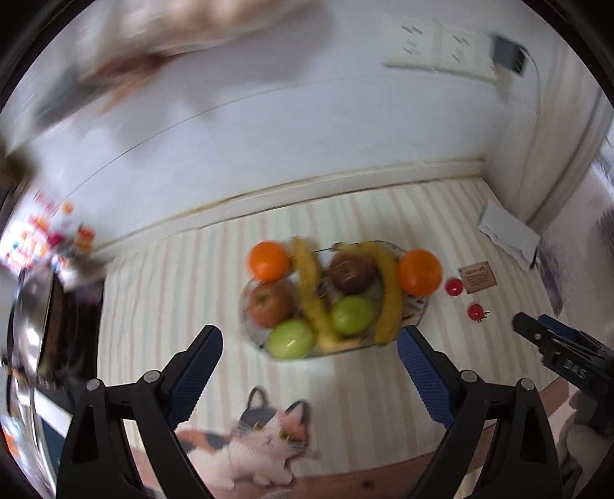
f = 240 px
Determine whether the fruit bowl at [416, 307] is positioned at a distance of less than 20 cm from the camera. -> No
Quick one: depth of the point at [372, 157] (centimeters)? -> Its depth is about 41.2 cm.
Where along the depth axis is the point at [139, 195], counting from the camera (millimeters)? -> Maybe 375 mm.
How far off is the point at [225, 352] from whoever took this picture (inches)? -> 13.5 in.
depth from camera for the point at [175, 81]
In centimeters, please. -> It's about 21.3 cm away.
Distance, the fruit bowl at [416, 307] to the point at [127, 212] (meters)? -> Estimated: 0.601 m.
